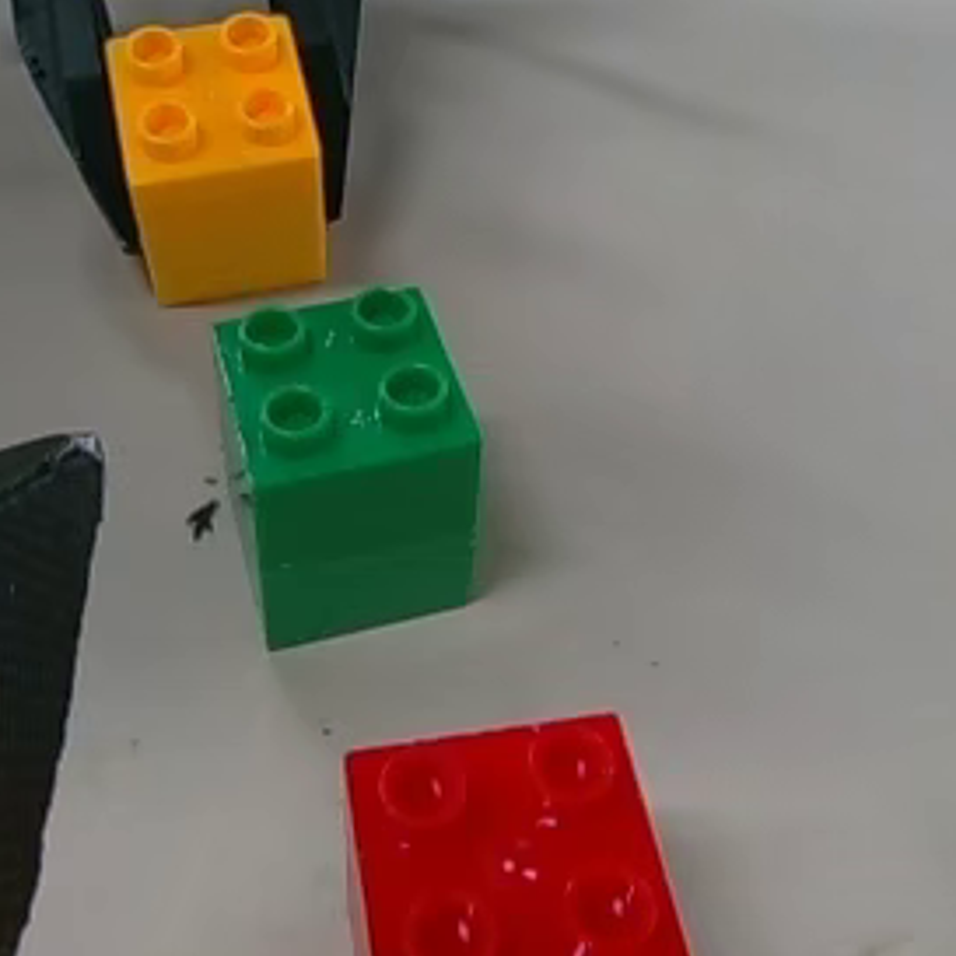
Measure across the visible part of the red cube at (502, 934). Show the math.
Physical span: about 3.1 cm
Opposite edges: (368, 953), (677, 910)
Span in the image = sqrt((677 - 368)^2 + (953 - 910)^2) = 312 px
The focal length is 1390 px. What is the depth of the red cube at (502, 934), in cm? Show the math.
Distance = focal length * physical span / span in the image = 1390 * 3.1 / 312 = 13.8 cm
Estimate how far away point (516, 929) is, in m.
0.135
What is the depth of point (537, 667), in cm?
19.2
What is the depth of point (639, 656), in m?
0.193
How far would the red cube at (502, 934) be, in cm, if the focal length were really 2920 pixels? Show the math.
Distance = focal length * physical span / span in the image = 2920 * 3.1 / 312 = 29.0 cm
